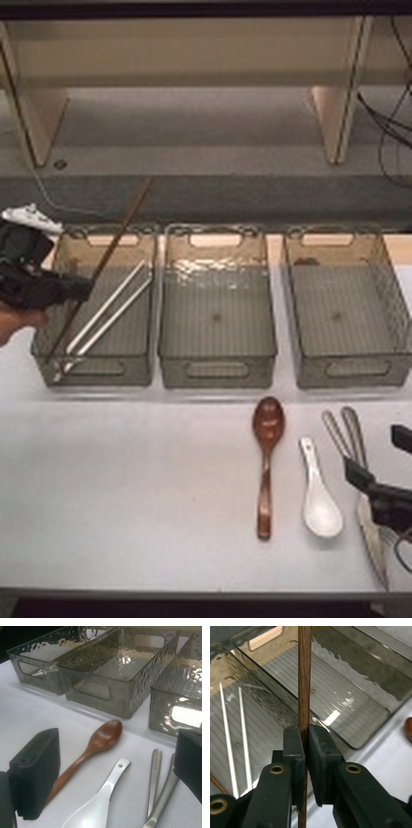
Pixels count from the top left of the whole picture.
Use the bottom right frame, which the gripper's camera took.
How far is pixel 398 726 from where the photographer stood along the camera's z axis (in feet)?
1.114

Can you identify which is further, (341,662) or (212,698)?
(341,662)

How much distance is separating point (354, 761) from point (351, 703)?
0.108 meters

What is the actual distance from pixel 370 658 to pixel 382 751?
152 millimetres

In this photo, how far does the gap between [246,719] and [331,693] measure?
0.162m

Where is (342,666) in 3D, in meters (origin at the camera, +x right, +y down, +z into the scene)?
(0.059, -0.117, 0.363)

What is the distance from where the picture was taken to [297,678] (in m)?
0.357

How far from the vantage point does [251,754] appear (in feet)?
0.896

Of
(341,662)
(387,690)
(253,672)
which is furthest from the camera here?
(341,662)

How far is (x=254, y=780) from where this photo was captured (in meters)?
0.258

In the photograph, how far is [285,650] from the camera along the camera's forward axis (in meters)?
0.390

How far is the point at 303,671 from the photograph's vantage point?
0.085 m

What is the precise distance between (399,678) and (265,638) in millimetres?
243

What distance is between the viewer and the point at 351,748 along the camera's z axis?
0.222 meters

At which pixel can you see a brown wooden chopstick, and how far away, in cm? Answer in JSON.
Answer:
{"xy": [304, 689], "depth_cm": 8.7}

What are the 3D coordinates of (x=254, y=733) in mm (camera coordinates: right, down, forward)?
(-92, 11, 289)

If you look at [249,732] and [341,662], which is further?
[341,662]

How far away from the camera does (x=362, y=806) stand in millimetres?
53
